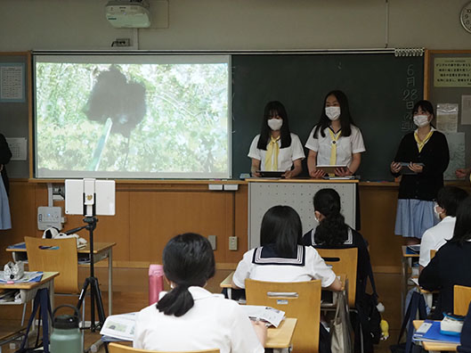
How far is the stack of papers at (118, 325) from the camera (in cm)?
237.7
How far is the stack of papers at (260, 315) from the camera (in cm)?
262.7
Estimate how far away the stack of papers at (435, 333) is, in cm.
249.4
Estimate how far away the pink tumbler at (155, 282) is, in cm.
235.0
